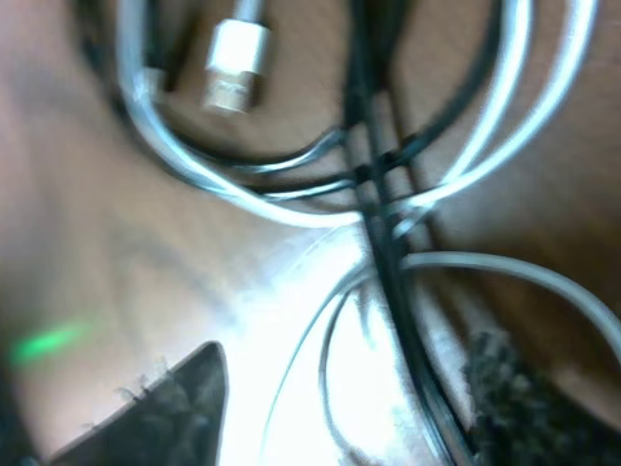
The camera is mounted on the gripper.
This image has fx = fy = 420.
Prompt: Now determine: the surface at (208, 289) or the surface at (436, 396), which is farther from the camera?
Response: The surface at (208, 289)

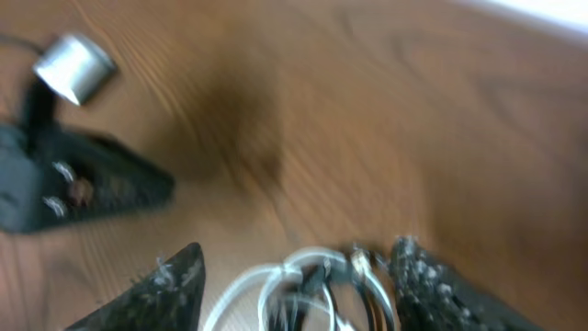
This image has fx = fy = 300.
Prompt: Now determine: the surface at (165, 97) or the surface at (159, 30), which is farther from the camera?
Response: The surface at (159, 30)

